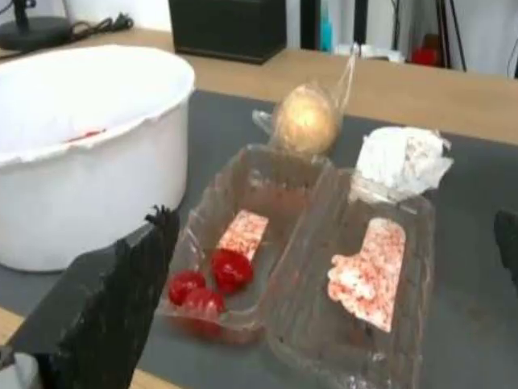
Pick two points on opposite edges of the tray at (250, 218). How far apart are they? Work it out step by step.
Real span ≈ 19.0 cm
Opposite edges: (196, 335), (282, 151)
Span in the image = √((282 − 196)² + (335 − 151)²) = 203 px
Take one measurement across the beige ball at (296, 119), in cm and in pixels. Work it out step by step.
Real span ≈ 7.9 cm
Opposite edges: (274, 119), (339, 119)
Span in the image = 339 − 274 = 65 px
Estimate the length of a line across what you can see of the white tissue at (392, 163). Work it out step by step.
Real span ≈ 10.9 cm
Opposite edges: (357, 163), (452, 163)
Span in the image = 452 − 357 = 95 px
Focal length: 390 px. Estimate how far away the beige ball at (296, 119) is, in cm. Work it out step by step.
Depth = focal length × real span / span in the image = 390 × 7.9 / 65 = 47.4 cm
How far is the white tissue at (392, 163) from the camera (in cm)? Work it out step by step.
Depth = focal length × real span / span in the image = 390 × 10.9 / 95 = 44.7 cm
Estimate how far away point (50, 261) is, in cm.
33.3
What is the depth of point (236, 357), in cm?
28.3
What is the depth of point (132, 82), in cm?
46.6
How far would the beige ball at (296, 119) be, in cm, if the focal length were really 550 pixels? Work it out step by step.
Depth = focal length × real span / span in the image = 550 × 7.9 / 65 = 66.8 cm
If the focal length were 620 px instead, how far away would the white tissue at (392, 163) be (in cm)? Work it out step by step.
Depth = focal length × real span / span in the image = 620 × 10.9 / 95 = 71.1 cm
